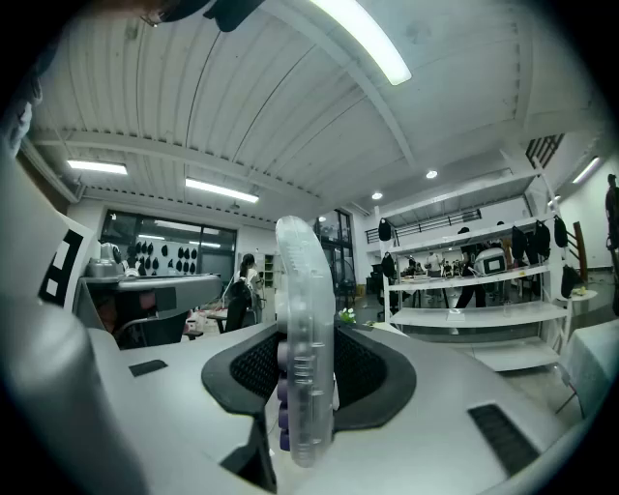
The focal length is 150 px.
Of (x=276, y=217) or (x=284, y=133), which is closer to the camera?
(x=284, y=133)

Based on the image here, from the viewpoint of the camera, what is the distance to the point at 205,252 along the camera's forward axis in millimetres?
3233

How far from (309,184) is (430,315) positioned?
2.729m

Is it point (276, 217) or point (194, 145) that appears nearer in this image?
point (194, 145)

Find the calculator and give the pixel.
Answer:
(304, 310)

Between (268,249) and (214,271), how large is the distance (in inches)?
62.34

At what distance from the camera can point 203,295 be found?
119 mm

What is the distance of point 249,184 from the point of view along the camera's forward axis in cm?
246.5

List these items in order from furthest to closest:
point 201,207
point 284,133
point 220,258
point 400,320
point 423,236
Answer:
point 423,236 → point 220,258 → point 201,207 → point 284,133 → point 400,320

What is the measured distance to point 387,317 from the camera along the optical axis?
141.1 centimetres

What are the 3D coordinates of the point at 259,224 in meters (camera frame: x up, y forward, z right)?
(0.706, 4.013, -1.462)

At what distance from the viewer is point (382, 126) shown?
1365 mm

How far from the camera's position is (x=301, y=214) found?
3.637 m

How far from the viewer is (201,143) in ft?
4.653

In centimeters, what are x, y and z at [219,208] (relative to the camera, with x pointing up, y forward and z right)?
(102.5, 321.7, -228.4)

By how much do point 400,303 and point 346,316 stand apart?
1.311 metres

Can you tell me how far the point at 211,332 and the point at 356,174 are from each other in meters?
4.191

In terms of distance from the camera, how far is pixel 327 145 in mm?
1730
